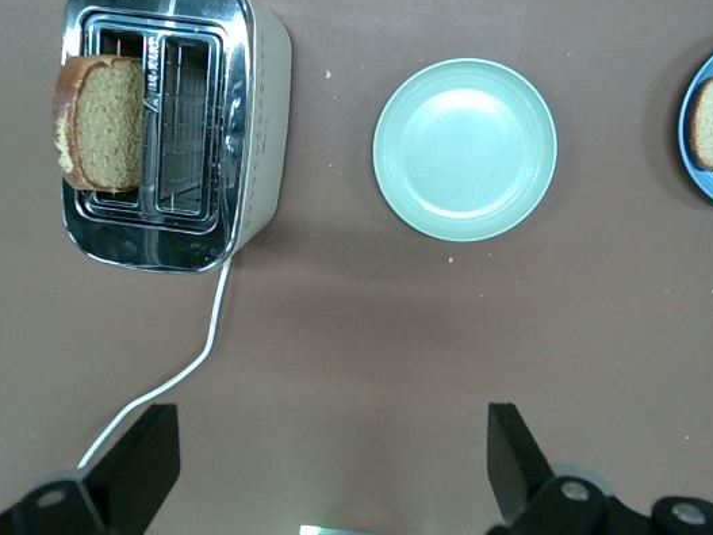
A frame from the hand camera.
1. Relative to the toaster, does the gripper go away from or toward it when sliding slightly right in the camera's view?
away from
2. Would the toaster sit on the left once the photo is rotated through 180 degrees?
no
